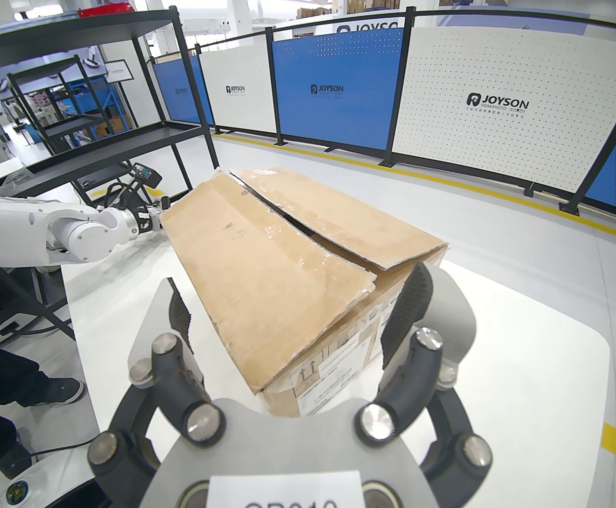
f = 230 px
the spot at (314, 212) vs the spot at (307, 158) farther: The spot at (307, 158).
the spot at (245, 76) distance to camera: 8.9 ft.
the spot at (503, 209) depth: 5.1 ft.
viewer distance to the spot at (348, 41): 6.2 ft.
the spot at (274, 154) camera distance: 8.7 ft.
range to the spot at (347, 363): 0.8 ft.
